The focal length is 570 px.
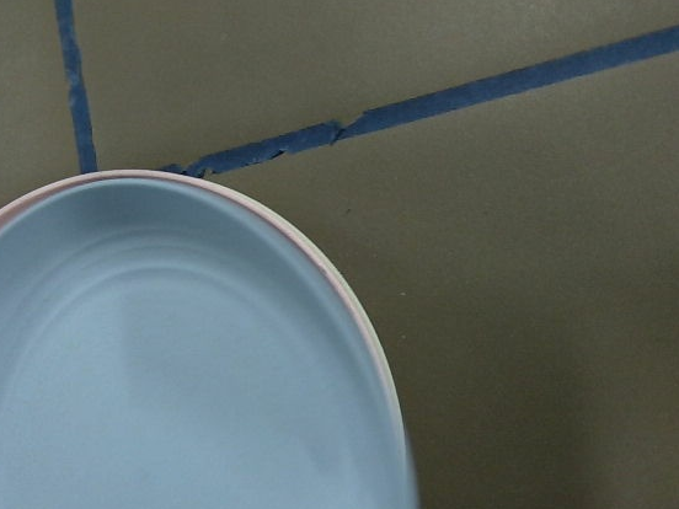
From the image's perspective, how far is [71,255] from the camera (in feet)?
0.738

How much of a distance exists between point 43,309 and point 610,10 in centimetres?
26.2

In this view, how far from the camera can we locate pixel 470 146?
0.242 m

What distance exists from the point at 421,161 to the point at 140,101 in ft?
0.468

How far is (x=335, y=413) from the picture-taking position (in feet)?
0.686

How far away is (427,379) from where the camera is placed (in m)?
0.237

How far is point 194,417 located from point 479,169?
15.2 cm

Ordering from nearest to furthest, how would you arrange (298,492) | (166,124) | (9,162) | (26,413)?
(298,492) → (26,413) → (166,124) → (9,162)

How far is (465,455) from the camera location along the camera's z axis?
232 millimetres

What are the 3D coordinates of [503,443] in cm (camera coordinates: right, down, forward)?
(6.6, 7.6, 22.9)

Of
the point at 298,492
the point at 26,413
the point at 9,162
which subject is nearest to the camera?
the point at 298,492

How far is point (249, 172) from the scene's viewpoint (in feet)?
0.862

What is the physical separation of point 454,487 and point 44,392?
170 mm

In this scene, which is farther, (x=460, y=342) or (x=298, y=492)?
(x=460, y=342)

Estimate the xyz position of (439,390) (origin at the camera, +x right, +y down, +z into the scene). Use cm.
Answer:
(4.1, 5.6, 23.6)

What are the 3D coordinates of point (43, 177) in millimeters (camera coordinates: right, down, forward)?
(-151, -39, 290)

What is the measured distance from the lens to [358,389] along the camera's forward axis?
208 mm

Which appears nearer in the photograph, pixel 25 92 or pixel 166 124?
pixel 166 124

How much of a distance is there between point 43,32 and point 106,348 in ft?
0.599

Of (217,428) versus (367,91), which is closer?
(217,428)

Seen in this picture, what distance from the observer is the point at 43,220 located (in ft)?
0.708

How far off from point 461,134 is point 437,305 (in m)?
0.074

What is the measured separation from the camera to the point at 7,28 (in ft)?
1.005
